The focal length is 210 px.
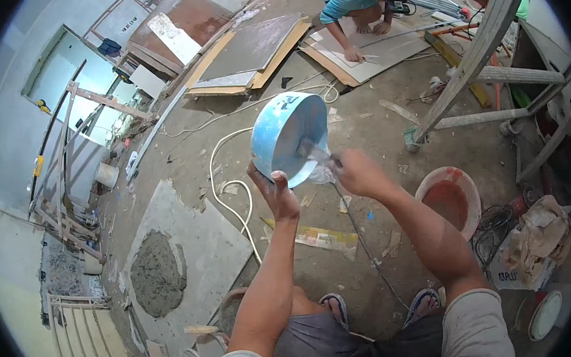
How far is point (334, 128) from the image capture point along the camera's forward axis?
2.993ft

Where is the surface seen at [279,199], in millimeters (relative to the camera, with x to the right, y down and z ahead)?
(-9, 33, 331)

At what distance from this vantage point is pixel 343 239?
2.368 feet

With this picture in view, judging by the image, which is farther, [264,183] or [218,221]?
[218,221]

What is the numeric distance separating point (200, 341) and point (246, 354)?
727 millimetres

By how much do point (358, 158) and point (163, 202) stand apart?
4.638ft

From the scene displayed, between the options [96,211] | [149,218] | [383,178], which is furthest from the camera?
[96,211]

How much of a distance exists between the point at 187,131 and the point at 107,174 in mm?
1665

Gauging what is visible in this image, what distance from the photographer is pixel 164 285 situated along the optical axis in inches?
39.62

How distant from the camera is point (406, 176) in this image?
2.263ft

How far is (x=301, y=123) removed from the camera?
1.326 feet

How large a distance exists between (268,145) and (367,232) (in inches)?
22.84

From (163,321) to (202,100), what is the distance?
174.6 centimetres

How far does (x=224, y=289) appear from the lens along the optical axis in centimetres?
83.7

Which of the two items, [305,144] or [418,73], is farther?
[418,73]

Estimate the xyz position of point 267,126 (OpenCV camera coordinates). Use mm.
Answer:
(-26, -74, 284)

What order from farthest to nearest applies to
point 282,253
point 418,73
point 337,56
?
point 337,56 > point 418,73 > point 282,253

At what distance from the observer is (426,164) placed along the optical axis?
26.39 inches

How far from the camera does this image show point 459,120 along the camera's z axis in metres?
0.442

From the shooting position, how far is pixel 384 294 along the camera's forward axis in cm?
57.2

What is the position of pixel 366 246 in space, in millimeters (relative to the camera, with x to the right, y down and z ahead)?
(293, 246, 670)

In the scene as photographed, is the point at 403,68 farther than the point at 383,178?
Yes

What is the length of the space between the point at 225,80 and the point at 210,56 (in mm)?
766
